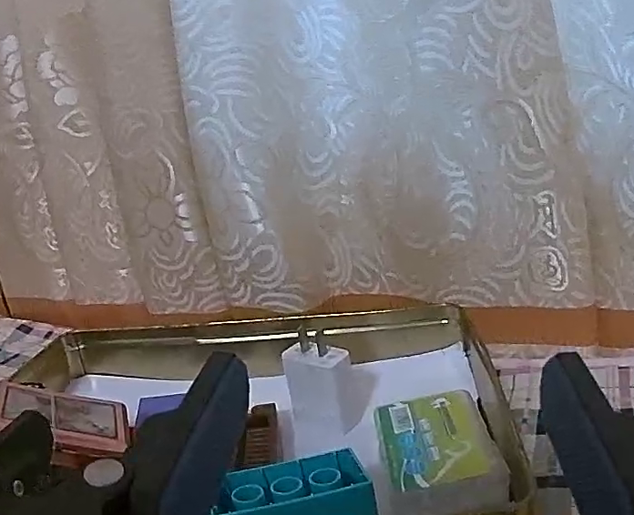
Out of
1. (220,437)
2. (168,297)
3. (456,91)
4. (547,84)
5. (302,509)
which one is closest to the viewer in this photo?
(220,437)

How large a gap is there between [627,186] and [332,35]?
23.3 centimetres

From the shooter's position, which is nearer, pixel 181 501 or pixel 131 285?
pixel 181 501

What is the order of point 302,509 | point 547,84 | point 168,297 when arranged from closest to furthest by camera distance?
1. point 302,509
2. point 547,84
3. point 168,297

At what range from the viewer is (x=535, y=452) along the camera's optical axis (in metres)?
0.268

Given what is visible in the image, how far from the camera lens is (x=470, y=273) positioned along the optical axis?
0.370 m

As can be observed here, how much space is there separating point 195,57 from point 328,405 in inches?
9.62

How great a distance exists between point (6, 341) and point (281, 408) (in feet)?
1.120

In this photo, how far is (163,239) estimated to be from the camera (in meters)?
0.446

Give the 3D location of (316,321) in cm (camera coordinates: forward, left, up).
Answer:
(37.2, 0.1, -4.3)

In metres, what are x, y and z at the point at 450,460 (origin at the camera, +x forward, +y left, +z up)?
(0.231, -0.057, -0.091)

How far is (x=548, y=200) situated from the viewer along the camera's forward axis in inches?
12.71

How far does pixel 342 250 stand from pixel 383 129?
10.0cm

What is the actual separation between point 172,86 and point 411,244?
211mm

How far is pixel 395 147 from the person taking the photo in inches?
14.75

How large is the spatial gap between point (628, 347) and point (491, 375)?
14.2 cm

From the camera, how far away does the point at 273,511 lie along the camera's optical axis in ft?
0.634

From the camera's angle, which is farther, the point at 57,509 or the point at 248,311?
the point at 248,311

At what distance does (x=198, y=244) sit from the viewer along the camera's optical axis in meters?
0.438

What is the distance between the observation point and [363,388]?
348 millimetres

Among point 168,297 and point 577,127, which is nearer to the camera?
point 577,127

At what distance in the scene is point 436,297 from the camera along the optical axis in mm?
393

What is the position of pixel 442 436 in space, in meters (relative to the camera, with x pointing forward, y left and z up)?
(0.250, -0.057, -0.085)
